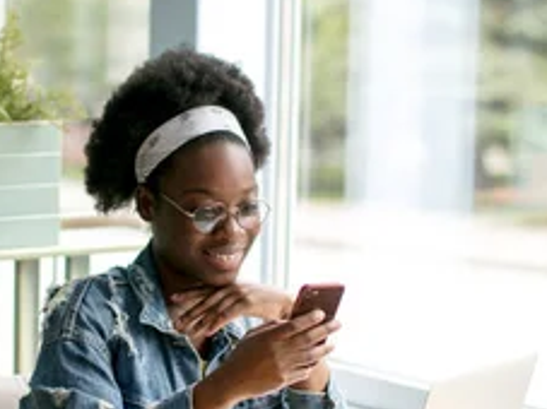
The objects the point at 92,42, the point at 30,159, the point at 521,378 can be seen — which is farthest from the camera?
the point at 92,42

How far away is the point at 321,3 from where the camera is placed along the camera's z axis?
3957mm

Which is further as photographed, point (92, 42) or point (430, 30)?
point (92, 42)

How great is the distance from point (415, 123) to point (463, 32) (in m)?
0.22

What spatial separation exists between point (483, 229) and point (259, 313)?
0.99 meters

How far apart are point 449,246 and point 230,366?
134 cm

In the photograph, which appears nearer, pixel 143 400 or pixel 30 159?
pixel 143 400

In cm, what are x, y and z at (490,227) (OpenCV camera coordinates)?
(41, 4, 357)

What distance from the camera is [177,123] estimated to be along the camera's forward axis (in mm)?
2690

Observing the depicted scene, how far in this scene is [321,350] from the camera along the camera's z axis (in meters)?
2.39

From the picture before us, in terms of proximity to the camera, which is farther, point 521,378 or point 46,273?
point 46,273

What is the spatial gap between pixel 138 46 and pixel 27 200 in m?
0.92

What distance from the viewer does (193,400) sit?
7.79 feet

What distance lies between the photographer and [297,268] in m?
4.03

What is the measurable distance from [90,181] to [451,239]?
103 centimetres

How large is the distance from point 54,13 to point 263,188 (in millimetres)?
851

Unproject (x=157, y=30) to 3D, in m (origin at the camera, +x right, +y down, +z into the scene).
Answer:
(-0.24, -0.37, 3.94)

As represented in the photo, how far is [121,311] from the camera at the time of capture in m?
2.61

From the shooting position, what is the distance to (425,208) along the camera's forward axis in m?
3.71

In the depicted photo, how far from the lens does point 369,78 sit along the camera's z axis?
12.6 feet

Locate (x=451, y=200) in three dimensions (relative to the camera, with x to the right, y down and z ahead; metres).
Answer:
(0.34, -0.01, 3.66)

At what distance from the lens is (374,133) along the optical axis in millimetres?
3832

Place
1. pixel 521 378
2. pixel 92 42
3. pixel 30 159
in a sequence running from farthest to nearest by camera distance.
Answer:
1. pixel 92 42
2. pixel 30 159
3. pixel 521 378
